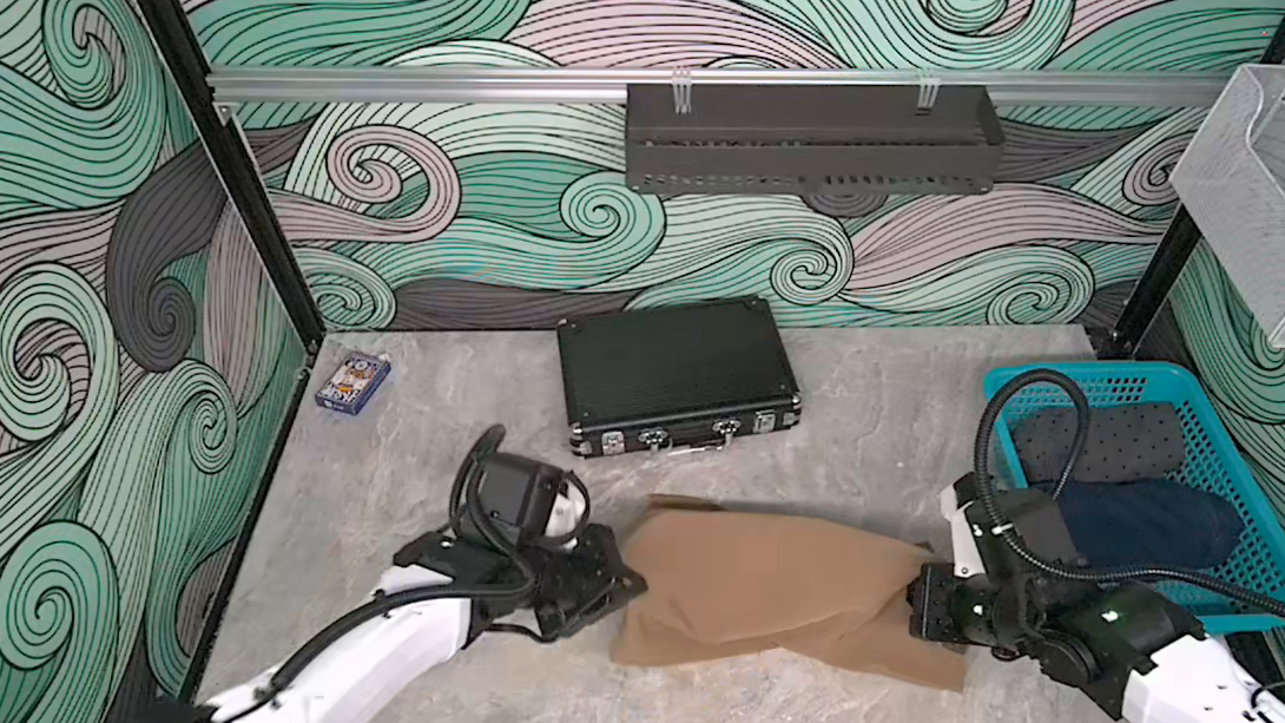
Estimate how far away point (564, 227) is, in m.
1.15
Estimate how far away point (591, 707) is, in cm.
89.2
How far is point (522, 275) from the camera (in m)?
1.23
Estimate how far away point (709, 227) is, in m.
1.14
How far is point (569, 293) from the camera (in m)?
1.21
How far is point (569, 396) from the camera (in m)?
1.10
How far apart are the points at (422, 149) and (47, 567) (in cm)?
60.0
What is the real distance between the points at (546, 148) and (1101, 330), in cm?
84.2
